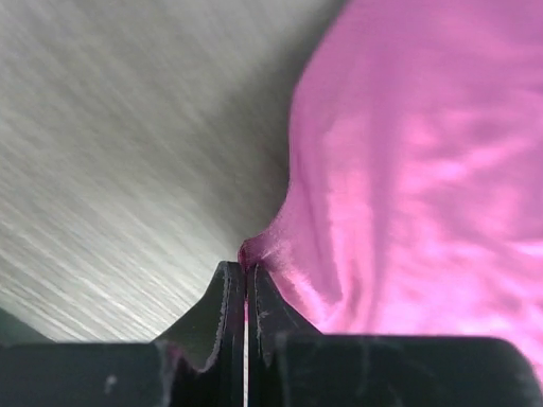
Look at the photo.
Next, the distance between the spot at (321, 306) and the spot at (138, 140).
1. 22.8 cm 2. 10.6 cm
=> 2.
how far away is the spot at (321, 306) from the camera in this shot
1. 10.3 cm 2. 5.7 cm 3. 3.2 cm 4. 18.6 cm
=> 4.
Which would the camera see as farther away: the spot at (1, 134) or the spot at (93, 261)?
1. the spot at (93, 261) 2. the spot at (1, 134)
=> 1.
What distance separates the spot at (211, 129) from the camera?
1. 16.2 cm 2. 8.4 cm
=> 1.
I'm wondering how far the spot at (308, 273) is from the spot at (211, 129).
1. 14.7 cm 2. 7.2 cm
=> 2.
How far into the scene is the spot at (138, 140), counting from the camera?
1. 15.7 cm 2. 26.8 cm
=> 1.
